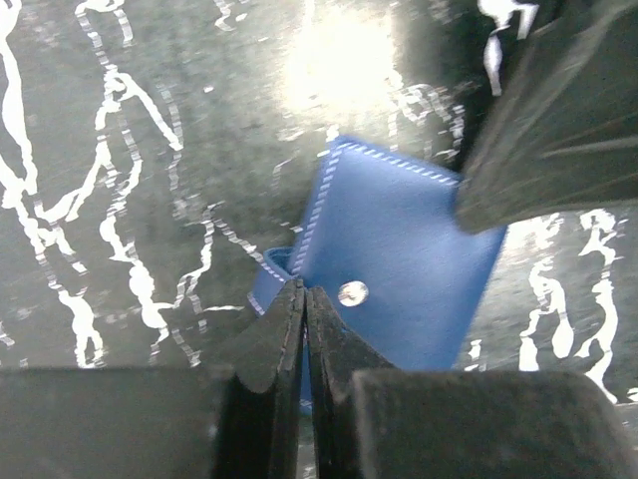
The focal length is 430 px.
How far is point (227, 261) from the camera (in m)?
0.184
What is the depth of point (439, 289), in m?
0.155
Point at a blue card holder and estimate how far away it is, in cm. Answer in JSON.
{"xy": [396, 230], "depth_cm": 15.1}
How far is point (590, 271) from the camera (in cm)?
17.6
